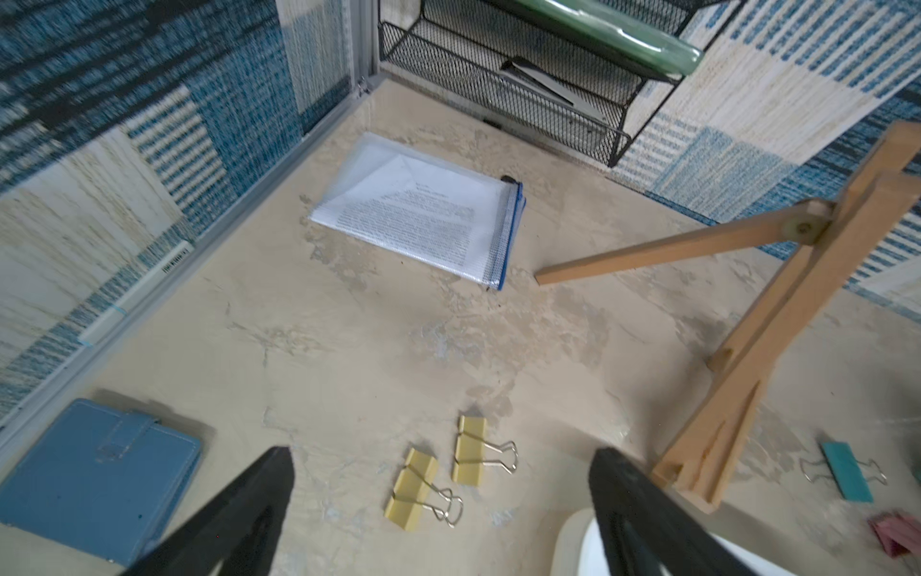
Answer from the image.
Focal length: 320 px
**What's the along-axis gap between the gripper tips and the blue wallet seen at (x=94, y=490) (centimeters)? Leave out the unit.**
7.3

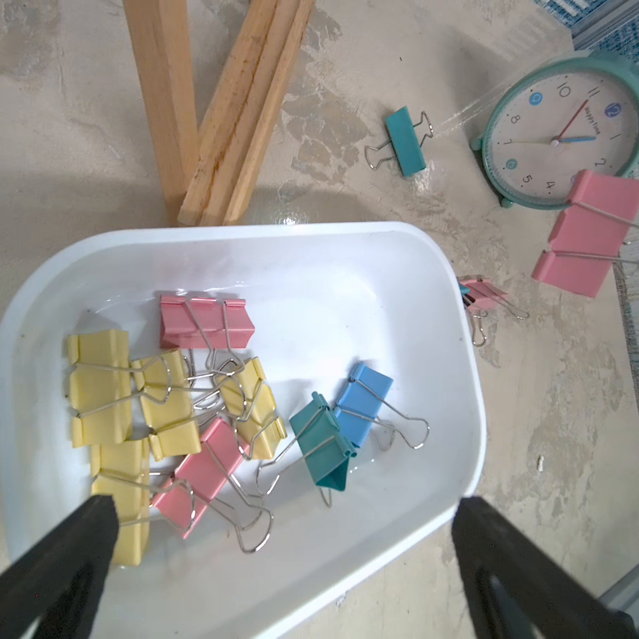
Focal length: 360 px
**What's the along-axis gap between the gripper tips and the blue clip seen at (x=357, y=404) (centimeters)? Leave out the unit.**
12.8

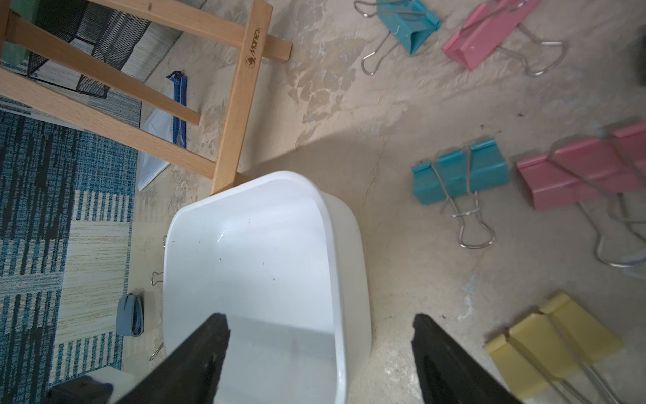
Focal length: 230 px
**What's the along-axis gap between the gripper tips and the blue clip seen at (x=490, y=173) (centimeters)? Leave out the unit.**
6.1

